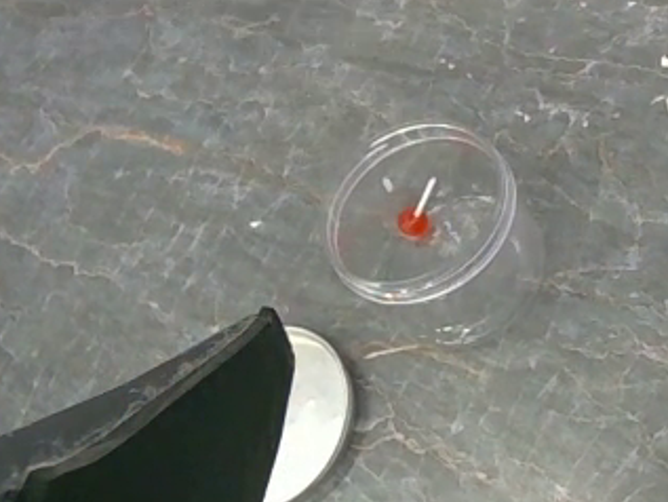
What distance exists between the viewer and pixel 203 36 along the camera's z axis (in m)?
0.591

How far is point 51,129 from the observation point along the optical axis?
0.611 m

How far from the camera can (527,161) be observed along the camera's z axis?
434 mm

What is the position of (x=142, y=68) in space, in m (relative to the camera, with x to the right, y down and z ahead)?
(-0.113, -0.113, 0.602)

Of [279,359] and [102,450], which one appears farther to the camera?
[279,359]

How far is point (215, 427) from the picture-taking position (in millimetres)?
124

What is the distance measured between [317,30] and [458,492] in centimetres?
29.2

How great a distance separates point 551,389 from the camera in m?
0.373

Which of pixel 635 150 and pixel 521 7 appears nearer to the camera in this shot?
pixel 635 150

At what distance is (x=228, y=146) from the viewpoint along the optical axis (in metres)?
0.532

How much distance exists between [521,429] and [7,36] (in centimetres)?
48.0

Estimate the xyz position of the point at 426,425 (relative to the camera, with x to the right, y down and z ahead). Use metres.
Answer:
(0.041, 0.074, 0.394)

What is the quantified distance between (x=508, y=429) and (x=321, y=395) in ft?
0.293

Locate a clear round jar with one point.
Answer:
[477,298]

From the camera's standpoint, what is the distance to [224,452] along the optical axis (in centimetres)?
12.7

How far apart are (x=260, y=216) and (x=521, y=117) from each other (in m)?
0.146

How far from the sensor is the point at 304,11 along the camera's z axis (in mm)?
558

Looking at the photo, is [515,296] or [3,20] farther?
[3,20]
